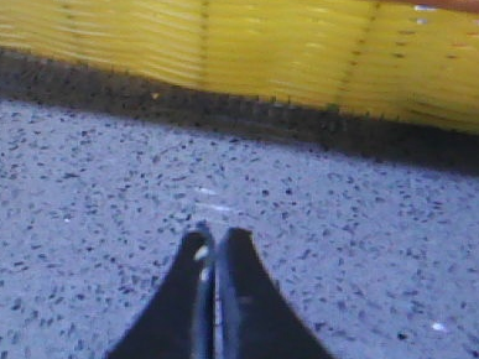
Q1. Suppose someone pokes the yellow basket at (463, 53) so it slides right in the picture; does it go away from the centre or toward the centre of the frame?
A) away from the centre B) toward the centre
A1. A

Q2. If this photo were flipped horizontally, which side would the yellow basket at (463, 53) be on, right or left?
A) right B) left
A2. B

